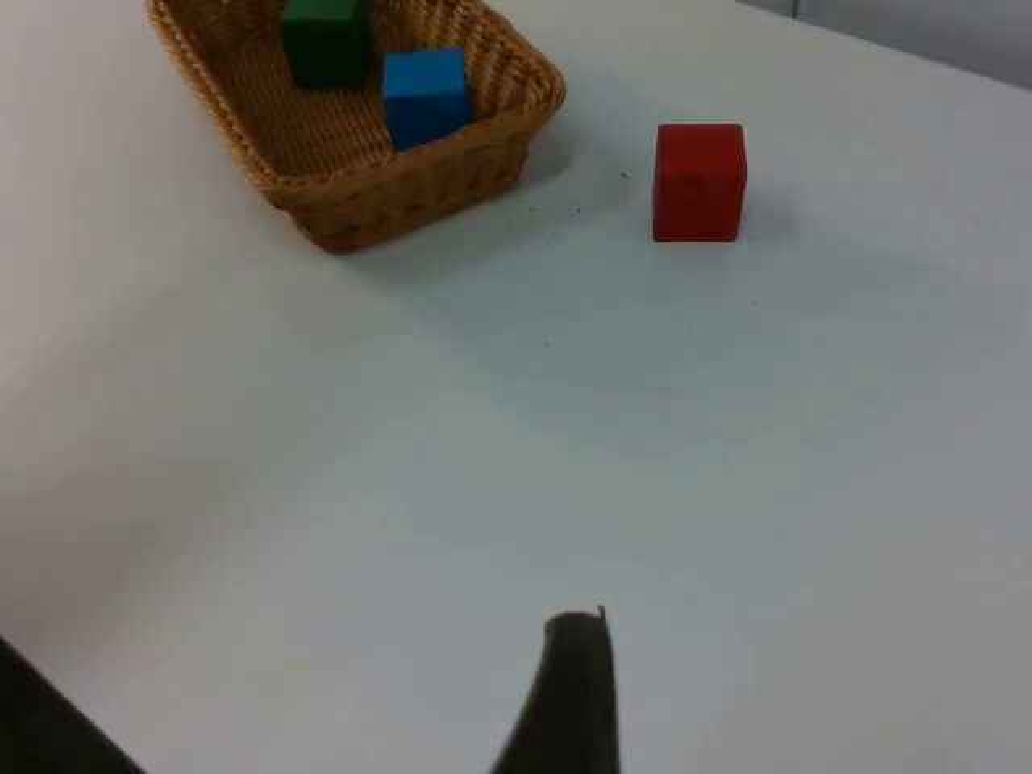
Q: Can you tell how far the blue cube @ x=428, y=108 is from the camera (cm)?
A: Roughly 59.7 cm.
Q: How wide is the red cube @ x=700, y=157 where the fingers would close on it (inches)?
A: It's about 2.0 in across.
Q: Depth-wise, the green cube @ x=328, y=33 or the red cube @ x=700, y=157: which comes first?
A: The red cube, it seems.
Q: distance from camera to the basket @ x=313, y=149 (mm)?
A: It's roughly 652 mm from the lens.
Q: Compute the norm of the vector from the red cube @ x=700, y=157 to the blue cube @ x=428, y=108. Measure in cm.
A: About 16.7 cm apart.
